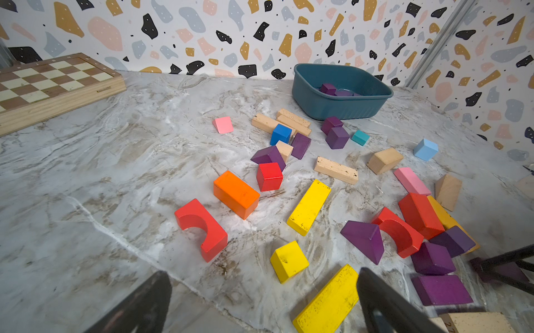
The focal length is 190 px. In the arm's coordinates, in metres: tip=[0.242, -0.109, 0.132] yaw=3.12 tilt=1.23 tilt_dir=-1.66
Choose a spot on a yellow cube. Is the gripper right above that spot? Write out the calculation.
Yellow cube: at (290, 262)
Going straight down, the gripper lands at: (241, 316)
Gap right in the image: about 0.044 m
Gap up in the image: about 0.039 m
Image right, in the arm's axes = (cos(yaw), sin(yaw)) = (cos(3.12), sin(3.12)) = (-1.000, 0.022)
Image up, in the arm's axes = (-sin(yaw), cos(yaw)) = (-0.022, -1.000)
Move = gap right * image right + gap up * image up = 0.044 * (-1.000, 0.022) + 0.039 * (-0.022, -1.000) = (-0.045, -0.038) m
Target = tip + move = (0.242, -0.109) + (-0.045, -0.038) = (0.197, -0.147) m
Length of the move = sqrt((-0.045)^2 + (-0.038)^2) = 0.059 m
Lined up (within 0.02 m)? 0.059 >= 0.02, so no
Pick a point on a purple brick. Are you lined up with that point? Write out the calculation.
Purple brick: at (362, 234)
Going straight down, the gripper lands at: (241, 316)
Gap right in the image: about 0.146 m
Gap up in the image: about 0.080 m
Image right, in the arm's axes = (cos(yaw), sin(yaw)) = (cos(3.12), sin(3.12)) = (-1.000, 0.022)
Image up, in the arm's axes = (-sin(yaw), cos(yaw)) = (-0.022, -1.000)
Move = gap right * image right + gap up * image up = 0.146 * (-1.000, 0.022) + 0.080 * (-0.022, -1.000) = (-0.148, -0.077) m
Target = tip + move = (0.242, -0.109) + (-0.148, -0.077) = (0.094, -0.186) m
Length of the move = sqrt((-0.148)^2 + (-0.077)^2) = 0.167 m
Lined up (within 0.02 m)? 0.167 >= 0.02, so no
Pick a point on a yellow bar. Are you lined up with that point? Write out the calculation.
Yellow bar: at (303, 216)
Going straight down, the gripper lands at: (241, 316)
Gap right in the image: about 0.072 m
Gap up in the image: about 0.099 m
Image right, in the arm's axes = (cos(yaw), sin(yaw)) = (cos(3.12), sin(3.12)) = (-1.000, 0.022)
Image up, in the arm's axes = (-sin(yaw), cos(yaw)) = (-0.022, -1.000)
Move = gap right * image right + gap up * image up = 0.072 * (-1.000, 0.022) + 0.099 * (-0.022, -1.000) = (-0.074, -0.097) m
Target = tip + move = (0.242, -0.109) + (-0.074, -0.097) = (0.168, -0.206) m
Length of the move = sqrt((-0.074)^2 + (-0.097)^2) = 0.122 m
Lined up (within 0.02 m)? 0.122 >= 0.02, so no
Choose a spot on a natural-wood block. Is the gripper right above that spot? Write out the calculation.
Natural-wood block: at (449, 184)
Going straight down, the gripper lands at: (241, 316)
Gap right in the image: about 0.367 m
Gap up in the image: about 0.191 m
Image right, in the arm's axes = (cos(yaw), sin(yaw)) = (cos(3.12), sin(3.12)) = (-1.000, 0.022)
Image up, in the arm's axes = (-sin(yaw), cos(yaw)) = (-0.022, -1.000)
Move = gap right * image right + gap up * image up = 0.367 * (-1.000, 0.022) + 0.191 * (-0.022, -1.000) = (-0.371, -0.183) m
Target = tip + move = (0.242, -0.109) + (-0.371, -0.183) = (-0.129, -0.292) m
Length of the move = sqrt((-0.371)^2 + (-0.183)^2) = 0.414 m
Lined up (within 0.02 m)? 0.414 >= 0.02, so no
